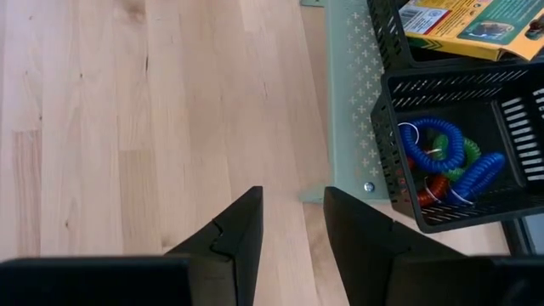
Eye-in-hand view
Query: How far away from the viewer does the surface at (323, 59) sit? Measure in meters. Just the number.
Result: 0.425
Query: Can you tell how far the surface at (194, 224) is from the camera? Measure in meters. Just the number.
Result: 0.356
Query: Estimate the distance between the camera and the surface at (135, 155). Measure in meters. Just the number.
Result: 0.366
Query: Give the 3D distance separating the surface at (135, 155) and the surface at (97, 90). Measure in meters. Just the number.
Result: 0.108
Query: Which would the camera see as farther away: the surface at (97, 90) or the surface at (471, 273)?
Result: surface at (97, 90)
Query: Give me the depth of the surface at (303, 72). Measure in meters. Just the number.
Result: 0.416
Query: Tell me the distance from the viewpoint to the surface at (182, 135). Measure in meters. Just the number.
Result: 0.378
